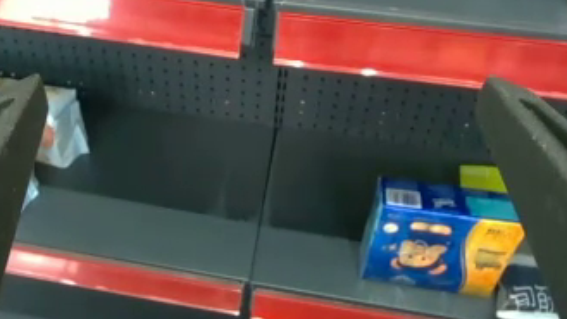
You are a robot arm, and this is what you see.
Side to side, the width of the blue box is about 16.2 cm.
